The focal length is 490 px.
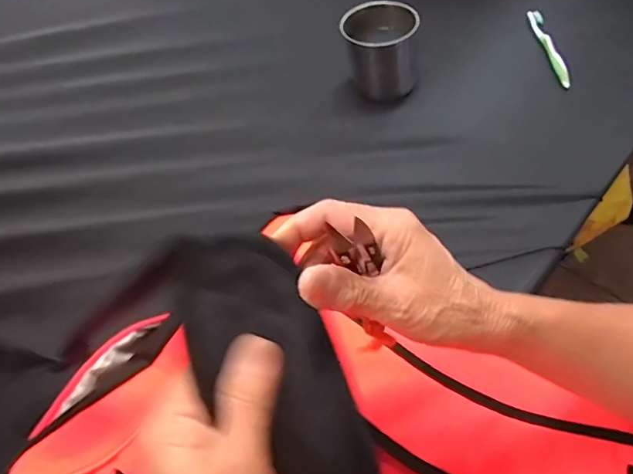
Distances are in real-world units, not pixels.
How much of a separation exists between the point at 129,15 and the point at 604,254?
48.94 inches

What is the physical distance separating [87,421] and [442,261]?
12.81 inches

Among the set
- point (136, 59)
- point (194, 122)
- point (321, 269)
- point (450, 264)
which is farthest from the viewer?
point (136, 59)

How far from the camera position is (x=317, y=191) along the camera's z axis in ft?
1.940

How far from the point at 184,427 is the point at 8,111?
73.7cm

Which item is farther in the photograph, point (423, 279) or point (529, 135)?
point (529, 135)

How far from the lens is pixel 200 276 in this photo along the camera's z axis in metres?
0.271

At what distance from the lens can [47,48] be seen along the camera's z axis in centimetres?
94.1

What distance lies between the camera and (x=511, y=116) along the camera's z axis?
731 mm

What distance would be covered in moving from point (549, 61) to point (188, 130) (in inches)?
20.76

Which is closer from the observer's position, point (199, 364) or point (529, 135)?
point (199, 364)

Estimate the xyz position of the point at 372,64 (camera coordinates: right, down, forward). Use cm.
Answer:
(7.8, -23.4, 66.0)

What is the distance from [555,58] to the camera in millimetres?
668

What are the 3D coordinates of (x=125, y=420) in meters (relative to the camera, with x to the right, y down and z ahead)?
(-0.151, 0.148, 0.431)

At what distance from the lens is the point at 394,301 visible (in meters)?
0.258

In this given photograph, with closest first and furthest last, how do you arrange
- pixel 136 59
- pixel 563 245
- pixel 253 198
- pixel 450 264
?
1. pixel 450 264
2. pixel 563 245
3. pixel 253 198
4. pixel 136 59

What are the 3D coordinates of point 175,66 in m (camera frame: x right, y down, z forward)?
(-0.219, -0.272, 0.816)

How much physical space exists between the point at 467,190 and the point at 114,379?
1.345 ft

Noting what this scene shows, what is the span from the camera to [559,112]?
68.9cm

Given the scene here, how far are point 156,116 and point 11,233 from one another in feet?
0.763

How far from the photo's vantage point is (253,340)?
26.5cm

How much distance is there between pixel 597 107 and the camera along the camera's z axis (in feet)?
2.157
